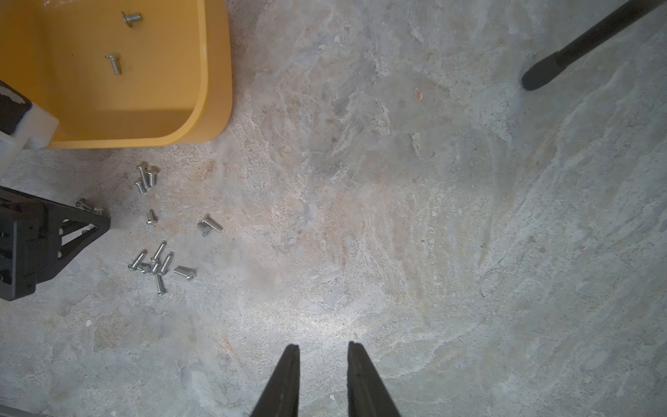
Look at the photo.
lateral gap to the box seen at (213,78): left: 89 mm
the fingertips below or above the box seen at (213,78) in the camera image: below
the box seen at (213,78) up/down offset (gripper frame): up: 99 mm
